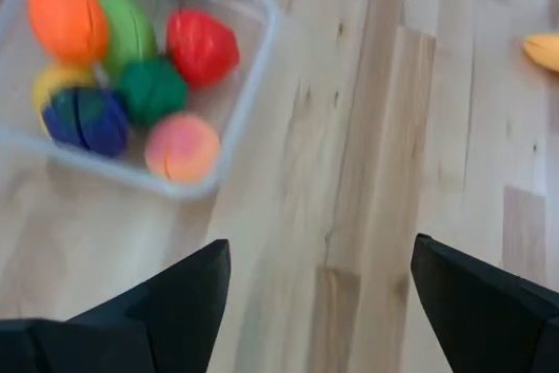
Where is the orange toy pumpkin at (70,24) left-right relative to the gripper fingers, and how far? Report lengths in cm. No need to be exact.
left by 15cm
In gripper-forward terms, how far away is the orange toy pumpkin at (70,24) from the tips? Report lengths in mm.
143mm
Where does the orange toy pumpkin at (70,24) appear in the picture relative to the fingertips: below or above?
above
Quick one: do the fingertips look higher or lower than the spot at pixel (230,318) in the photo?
higher
